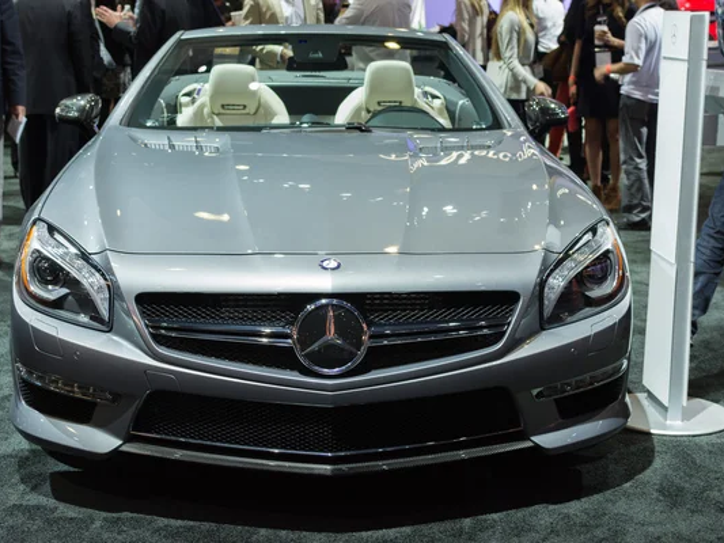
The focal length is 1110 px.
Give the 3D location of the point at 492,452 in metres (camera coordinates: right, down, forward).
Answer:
(0.31, 0.43, 2.64)

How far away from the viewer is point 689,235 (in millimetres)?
3243

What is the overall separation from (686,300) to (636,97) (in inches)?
146

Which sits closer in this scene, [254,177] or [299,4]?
[254,177]

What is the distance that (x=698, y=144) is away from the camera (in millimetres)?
3198

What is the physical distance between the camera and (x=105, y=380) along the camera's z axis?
2548 mm

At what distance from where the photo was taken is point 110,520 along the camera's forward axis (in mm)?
2709

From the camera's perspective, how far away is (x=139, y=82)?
384 centimetres

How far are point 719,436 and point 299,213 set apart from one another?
4.89ft

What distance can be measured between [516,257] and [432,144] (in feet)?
2.80

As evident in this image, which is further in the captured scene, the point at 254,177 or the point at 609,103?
the point at 609,103

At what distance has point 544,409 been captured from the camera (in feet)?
8.72

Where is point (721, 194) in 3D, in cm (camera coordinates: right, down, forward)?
(128, -27, 397)

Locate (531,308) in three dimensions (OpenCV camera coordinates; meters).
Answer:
(0.40, 0.09, 2.60)

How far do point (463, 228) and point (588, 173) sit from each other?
18.4 feet

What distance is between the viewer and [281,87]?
4594 mm

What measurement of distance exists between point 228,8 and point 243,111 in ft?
19.4

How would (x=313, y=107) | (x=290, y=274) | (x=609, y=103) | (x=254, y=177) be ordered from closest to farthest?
(x=290, y=274) < (x=254, y=177) < (x=313, y=107) < (x=609, y=103)

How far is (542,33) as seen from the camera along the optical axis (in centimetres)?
934

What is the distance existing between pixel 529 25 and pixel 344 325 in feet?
18.4

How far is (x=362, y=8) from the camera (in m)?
7.44

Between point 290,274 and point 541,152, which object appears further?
point 541,152

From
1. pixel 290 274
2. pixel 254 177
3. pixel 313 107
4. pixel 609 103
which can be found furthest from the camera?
pixel 609 103
